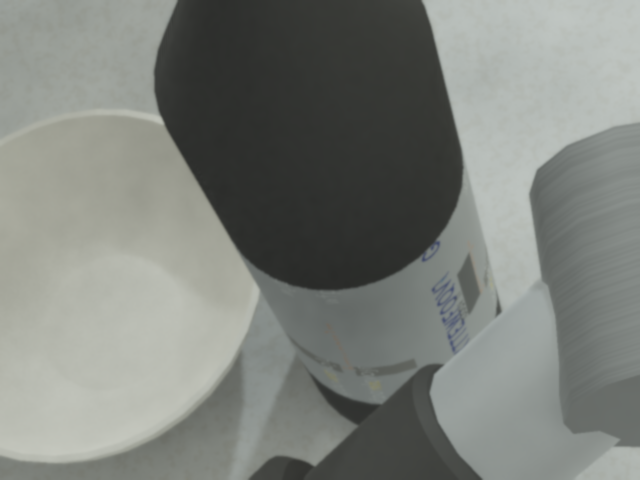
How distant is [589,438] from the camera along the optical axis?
434 mm

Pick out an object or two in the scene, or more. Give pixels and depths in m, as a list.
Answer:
- bowl [109, 287]: 0.719 m

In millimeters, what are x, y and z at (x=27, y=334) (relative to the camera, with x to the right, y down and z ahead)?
(-134, 43, 716)

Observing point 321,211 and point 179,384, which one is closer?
point 321,211

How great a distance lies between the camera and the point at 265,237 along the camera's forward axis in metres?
0.498

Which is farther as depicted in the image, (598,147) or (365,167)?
(365,167)

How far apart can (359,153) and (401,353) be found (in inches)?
5.73

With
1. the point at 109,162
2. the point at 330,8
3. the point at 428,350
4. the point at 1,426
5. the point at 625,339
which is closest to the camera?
the point at 625,339

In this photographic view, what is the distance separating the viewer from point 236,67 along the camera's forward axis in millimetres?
438

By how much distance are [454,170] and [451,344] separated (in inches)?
4.01

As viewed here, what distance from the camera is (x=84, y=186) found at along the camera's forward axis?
725 millimetres

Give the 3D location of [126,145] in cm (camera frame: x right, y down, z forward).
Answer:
(-8.8, -4.3, 71.1)

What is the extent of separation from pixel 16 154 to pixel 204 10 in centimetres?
29.8

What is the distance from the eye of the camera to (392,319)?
55.5 cm

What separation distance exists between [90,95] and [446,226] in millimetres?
297

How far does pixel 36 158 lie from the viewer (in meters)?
0.715

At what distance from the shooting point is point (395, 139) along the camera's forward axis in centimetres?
46.1

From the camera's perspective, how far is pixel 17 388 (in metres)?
0.699
